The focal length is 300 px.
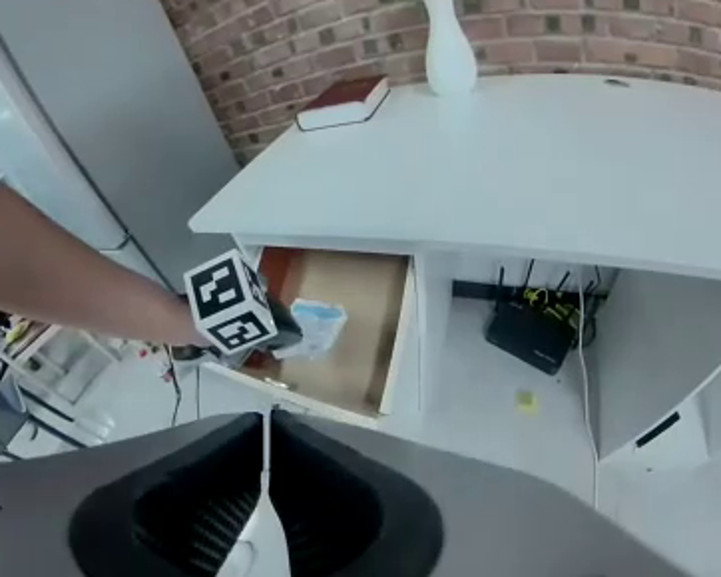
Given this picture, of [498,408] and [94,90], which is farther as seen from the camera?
[498,408]

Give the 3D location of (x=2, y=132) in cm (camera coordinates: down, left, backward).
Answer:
(-39.3, 86.0, -34.0)

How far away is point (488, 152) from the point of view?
42.9 centimetres

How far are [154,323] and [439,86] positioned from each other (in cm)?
70.3

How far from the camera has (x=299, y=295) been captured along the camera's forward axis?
64.3 cm

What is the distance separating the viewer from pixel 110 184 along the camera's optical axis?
55.1cm

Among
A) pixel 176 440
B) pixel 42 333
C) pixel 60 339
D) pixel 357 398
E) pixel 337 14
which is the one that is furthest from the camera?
pixel 60 339

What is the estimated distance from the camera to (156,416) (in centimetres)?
104.7

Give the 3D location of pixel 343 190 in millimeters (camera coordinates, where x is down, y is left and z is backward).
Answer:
(-144, 21, -432)

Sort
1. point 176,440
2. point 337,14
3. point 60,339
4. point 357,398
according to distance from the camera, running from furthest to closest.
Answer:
point 60,339 > point 337,14 > point 357,398 > point 176,440

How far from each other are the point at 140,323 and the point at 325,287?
423 mm

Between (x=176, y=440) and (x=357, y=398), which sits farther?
(x=357, y=398)

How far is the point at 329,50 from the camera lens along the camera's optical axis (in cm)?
70.8

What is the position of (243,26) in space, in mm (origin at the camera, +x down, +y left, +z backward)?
(-796, 295, -669)

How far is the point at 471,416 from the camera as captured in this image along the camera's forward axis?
3.090 feet

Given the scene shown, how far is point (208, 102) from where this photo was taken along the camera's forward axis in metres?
0.82

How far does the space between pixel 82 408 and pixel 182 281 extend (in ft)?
3.61

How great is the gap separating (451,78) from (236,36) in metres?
0.67

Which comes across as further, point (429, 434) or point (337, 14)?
point (429, 434)

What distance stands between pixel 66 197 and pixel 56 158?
126 mm

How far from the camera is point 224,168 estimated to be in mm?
946

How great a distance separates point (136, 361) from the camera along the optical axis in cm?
125.4

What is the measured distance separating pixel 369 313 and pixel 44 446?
5.950 feet
